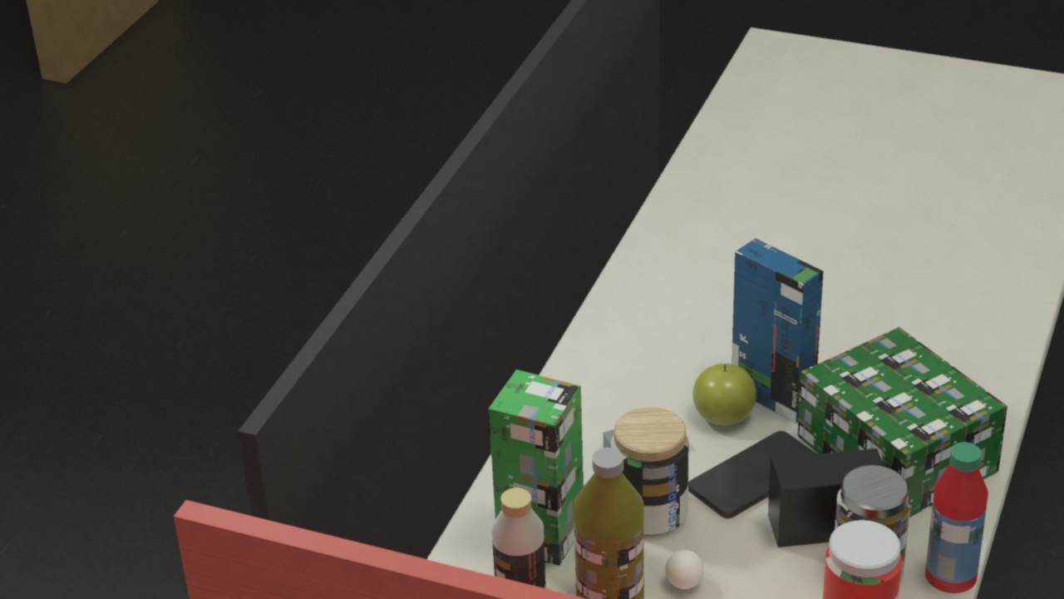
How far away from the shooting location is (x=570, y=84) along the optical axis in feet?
9.025

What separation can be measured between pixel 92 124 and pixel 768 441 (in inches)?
103.13

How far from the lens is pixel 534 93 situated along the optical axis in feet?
8.580

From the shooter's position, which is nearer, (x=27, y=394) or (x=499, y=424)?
(x=499, y=424)

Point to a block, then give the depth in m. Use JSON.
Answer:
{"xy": [810, 493], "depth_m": 2.068}

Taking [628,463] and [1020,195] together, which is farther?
[1020,195]

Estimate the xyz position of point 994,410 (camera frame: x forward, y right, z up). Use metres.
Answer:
(2.132, 0.495, -0.119)

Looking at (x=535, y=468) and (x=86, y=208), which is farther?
(x=86, y=208)

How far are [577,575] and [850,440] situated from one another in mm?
361

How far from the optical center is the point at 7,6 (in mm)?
4954

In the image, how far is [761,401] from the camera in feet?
7.543

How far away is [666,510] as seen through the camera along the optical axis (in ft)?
6.914

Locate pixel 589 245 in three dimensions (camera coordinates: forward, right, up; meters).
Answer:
(2.979, 0.086, 0.080)

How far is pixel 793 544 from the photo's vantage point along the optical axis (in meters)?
2.108

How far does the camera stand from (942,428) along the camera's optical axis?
2.112m

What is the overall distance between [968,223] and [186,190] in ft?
6.894

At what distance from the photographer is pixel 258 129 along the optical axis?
442.9cm

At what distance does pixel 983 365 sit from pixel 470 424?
677 mm
